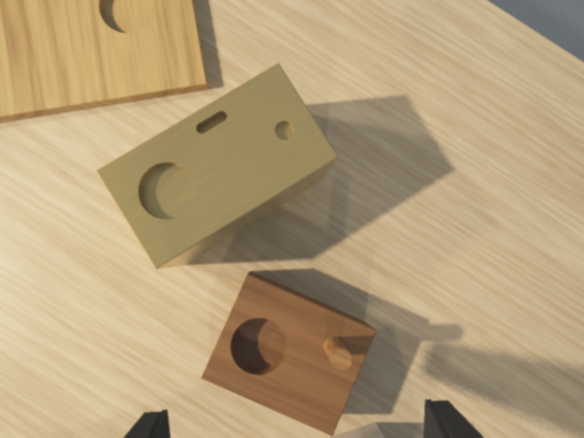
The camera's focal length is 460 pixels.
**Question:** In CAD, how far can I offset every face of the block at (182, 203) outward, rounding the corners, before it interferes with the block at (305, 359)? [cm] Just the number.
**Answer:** 2

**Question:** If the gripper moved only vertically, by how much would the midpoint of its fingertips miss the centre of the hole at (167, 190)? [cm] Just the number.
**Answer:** 10

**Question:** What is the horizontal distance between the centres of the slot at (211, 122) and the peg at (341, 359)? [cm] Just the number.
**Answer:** 12

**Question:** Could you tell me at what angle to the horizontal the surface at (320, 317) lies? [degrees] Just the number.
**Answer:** 0

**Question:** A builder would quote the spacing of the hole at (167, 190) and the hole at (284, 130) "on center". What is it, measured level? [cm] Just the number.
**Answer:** 6

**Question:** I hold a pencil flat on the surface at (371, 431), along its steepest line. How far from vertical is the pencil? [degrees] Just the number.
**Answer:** 0

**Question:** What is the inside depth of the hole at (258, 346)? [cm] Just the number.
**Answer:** 1

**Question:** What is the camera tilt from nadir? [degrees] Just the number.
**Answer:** 5

